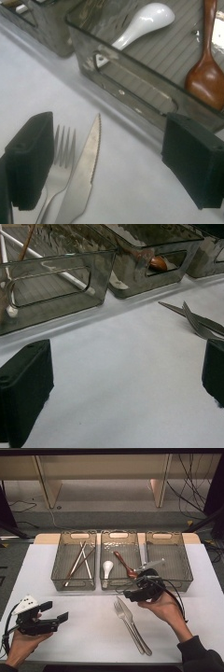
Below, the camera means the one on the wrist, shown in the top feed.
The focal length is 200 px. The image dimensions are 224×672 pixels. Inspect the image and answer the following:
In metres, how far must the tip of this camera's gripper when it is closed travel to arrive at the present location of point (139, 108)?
0.093

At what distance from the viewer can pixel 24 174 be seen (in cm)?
5.9

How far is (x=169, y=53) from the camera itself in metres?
0.245

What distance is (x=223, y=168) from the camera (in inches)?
2.76

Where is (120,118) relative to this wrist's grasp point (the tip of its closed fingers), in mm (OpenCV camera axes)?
(12, 0, 102)

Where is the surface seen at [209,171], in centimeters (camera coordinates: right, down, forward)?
(3.2, 2.0, 7.0)

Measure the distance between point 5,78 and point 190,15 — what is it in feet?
0.813

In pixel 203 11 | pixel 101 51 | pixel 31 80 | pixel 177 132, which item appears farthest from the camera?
pixel 203 11

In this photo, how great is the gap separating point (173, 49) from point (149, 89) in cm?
6.4

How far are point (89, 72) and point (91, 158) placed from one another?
0.293 ft

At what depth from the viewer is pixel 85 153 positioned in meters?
0.198

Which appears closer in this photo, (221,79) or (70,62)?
(221,79)

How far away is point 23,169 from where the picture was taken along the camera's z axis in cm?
5.8

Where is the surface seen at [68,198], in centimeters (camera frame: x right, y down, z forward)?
(-4.0, 7.8, 18.1)

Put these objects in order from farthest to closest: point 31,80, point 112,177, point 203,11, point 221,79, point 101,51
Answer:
1. point 203,11
2. point 31,80
3. point 221,79
4. point 112,177
5. point 101,51

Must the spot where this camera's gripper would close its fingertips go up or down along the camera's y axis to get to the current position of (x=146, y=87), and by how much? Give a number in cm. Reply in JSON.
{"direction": "up", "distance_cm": 3.4}

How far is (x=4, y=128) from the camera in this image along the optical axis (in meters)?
0.210

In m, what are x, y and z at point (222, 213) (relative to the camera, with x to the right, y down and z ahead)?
(0.091, 0.084, 0.179)

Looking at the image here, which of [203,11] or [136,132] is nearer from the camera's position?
[136,132]

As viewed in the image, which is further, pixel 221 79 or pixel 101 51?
pixel 221 79

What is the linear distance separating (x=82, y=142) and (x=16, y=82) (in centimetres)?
11.2

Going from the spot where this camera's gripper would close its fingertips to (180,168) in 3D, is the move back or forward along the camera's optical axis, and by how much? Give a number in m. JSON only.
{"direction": "back", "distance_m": 0.027}

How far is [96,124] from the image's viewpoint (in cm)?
21.1

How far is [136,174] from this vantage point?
19.1cm

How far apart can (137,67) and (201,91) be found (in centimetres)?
9.0

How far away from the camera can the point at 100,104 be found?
221 millimetres

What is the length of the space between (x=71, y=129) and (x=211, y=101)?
0.140 m
